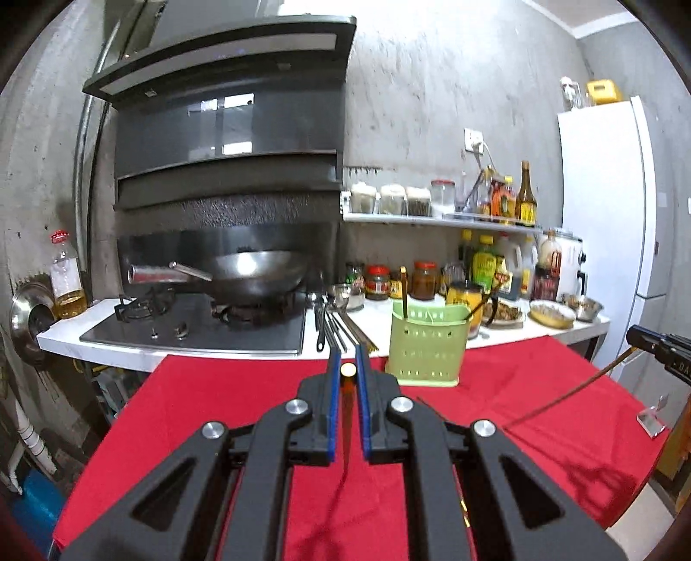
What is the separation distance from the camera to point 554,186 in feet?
2.99

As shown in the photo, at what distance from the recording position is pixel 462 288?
1.957 ft

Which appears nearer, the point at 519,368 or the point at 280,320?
the point at 519,368

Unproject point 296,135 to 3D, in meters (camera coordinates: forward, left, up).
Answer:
(0.734, 0.155, 0.495)

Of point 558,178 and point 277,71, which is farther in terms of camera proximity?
point 558,178

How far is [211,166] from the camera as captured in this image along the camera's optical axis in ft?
2.47

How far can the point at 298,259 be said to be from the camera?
2.609ft

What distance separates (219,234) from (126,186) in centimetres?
47.5

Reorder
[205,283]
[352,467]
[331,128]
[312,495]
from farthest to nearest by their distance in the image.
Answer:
[331,128], [205,283], [352,467], [312,495]

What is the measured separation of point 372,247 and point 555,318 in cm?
67.3

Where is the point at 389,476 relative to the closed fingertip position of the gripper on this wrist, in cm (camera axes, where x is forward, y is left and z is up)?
(13.5, -5.4, -19.1)

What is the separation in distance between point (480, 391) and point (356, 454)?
260 mm

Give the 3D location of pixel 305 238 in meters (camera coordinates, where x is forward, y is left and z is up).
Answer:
(0.890, 0.134, 0.178)

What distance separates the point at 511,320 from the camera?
667mm

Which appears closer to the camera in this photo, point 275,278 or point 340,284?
point 275,278

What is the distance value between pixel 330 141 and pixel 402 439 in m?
0.87

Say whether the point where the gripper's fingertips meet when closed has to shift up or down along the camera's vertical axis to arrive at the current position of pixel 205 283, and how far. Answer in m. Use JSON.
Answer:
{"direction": "up", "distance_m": 0.052}

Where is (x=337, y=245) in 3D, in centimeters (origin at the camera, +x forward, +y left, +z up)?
(90.7, 2.6, 15.7)

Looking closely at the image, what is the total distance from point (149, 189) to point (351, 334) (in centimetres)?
88.7

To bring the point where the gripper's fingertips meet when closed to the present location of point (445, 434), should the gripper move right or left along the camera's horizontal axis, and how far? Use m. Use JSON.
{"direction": "right", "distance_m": 0.026}

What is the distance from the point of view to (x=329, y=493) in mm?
241

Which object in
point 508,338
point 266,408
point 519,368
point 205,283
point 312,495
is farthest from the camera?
point 508,338

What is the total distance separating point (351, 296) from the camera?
32.00 inches

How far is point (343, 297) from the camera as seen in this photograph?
806mm

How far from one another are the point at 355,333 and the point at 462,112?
0.93 meters

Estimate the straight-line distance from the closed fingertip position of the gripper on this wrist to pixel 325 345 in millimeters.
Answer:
485

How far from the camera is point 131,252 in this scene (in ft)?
2.69
